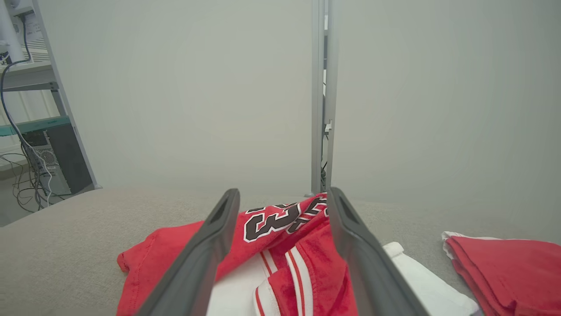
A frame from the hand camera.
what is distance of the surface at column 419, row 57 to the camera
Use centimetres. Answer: 58.0 centimetres
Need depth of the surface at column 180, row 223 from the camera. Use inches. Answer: 15.2 inches
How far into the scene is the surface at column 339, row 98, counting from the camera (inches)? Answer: 26.2 inches
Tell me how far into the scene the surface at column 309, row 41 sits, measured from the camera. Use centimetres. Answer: 62.0 centimetres
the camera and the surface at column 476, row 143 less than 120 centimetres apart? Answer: yep
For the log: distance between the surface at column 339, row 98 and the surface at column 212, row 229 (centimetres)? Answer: 67.3 centimetres
